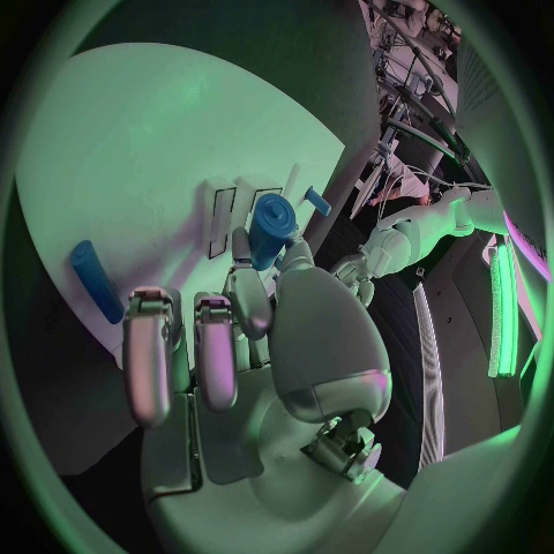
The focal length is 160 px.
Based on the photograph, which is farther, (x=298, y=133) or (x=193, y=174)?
(x=298, y=133)

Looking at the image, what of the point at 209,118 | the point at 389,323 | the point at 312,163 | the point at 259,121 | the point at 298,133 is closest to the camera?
the point at 209,118

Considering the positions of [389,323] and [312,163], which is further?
[389,323]

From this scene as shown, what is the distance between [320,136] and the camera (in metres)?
0.17

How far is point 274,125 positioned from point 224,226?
0.271ft

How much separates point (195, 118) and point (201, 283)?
13.0 centimetres

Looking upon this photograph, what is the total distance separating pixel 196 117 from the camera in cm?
6.4

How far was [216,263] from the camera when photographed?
0.16 metres

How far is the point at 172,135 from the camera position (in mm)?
60

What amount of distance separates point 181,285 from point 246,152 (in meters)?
0.11

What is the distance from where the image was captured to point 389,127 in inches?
29.40

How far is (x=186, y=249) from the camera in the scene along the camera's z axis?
118mm

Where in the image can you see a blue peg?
(272,226)

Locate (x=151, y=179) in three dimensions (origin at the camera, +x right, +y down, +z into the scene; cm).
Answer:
(-6.9, -4.4, 6.5)

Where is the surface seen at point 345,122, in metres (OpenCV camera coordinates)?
(0.122, -0.207, 0.194)

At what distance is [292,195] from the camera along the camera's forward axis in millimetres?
197

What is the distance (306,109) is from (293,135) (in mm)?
28

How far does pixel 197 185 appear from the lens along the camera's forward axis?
9.3 cm
